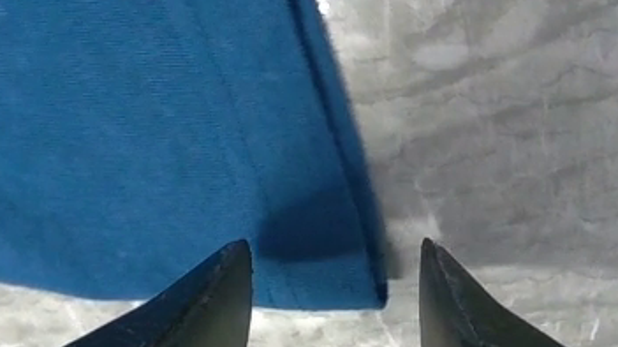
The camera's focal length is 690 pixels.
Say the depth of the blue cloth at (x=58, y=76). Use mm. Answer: 147
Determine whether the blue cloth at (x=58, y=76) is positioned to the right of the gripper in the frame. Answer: Nope.
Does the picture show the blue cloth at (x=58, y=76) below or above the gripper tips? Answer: Above.
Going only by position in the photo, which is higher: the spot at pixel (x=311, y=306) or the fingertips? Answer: The fingertips.
